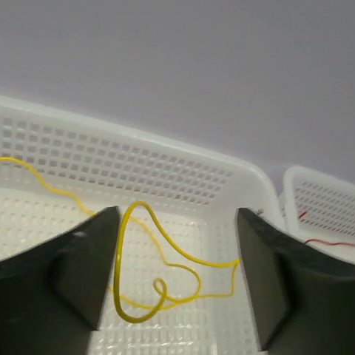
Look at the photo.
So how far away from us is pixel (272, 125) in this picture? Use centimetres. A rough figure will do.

It's 30 cm away.

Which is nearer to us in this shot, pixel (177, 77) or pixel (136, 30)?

Closer: pixel (136, 30)

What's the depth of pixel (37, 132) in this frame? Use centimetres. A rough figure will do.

26 cm from the camera.

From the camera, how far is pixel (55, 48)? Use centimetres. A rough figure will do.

Pixel (55, 48) sits about 22 cm away.

